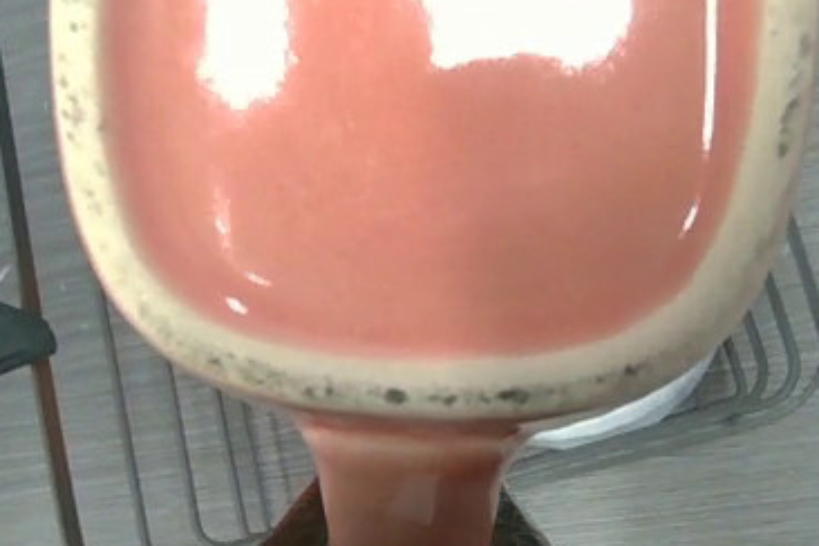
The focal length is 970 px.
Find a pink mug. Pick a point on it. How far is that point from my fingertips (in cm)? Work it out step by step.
Where the fingertips would meet: pixel (413, 491), depth ≈ 14.9 cm
Pink mug: pixel (437, 54), depth ≈ 7.8 cm
Forward = object depth - fingertip depth = 7.8 - 14.9 = -7.1 cm
Right of the fingertips ≈ 0.3 cm
Down from the fingertips ≈ -4.3 cm
Total distance = sqrt(forward^2 + right^2 + down^2) = sqrt((-7.1)^2 + 0.3^2 + (-4.3)^2) = 8.3 cm
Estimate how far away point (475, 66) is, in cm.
7.8
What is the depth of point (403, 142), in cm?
7.9
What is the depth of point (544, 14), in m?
0.08
